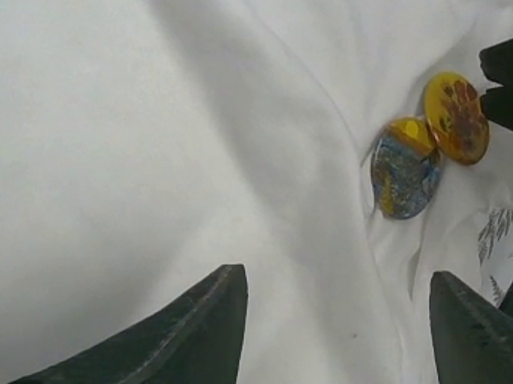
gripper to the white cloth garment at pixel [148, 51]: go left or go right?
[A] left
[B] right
A

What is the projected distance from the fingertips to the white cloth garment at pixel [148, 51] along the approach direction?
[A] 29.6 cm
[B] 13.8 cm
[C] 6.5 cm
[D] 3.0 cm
C

